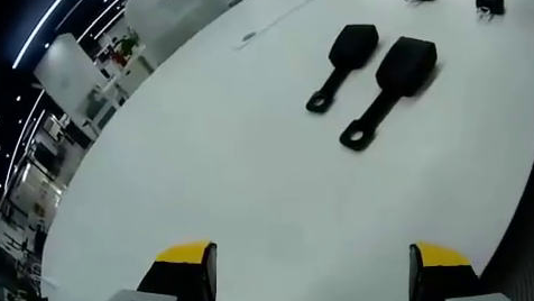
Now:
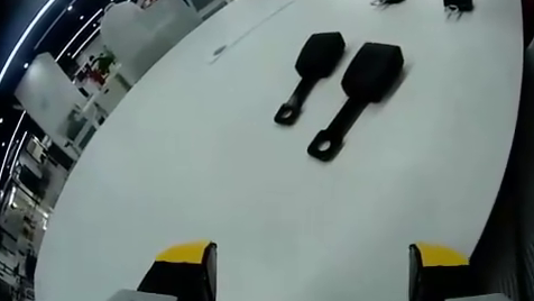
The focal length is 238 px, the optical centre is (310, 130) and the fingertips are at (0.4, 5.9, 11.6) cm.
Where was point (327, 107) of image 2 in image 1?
[360, 98]
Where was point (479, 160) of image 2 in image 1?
[506, 161]
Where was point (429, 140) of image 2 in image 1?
[459, 138]
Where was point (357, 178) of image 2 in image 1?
[387, 169]
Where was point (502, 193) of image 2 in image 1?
[525, 196]
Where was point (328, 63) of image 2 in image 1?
[361, 55]
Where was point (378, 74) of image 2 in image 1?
[412, 69]
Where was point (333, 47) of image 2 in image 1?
[367, 40]
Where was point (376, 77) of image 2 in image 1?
[410, 72]
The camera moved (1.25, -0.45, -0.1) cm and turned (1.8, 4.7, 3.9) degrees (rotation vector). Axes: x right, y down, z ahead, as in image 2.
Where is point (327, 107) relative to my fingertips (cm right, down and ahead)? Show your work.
Same point in image 1: (360, 98)
Lens distortion: too large to triangulate
Estimated depth: about 26.9 cm
Right of the camera = (x - centre x) * depth / focal length = (327 - 310) * 26.9 / 238 = 1.9 cm
Down from the camera = (y - centre y) * depth / focal length = (107 - 130) * 26.9 / 238 = -2.6 cm
Offset = (right, down, depth) - fingertips = (1.9, -2.6, 26.9) - (0.4, 5.9, 11.6) = (1.5, -8.5, 15.3) cm
Is that point where the fingertips would close? no
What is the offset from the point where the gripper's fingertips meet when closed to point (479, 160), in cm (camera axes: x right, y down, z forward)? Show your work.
Same point in image 1: (506, 161)
Lens distortion: too large to triangulate
Estimated depth: about 16.3 cm
Right of the camera: about 14.3 cm
Down from the camera: about 2.5 cm
Offset = (right, down, depth) - fingertips = (14.3, 2.5, 16.3) - (0.4, 5.9, 11.6) = (13.9, -3.4, 4.7) cm
Is that point where the fingertips would close? no
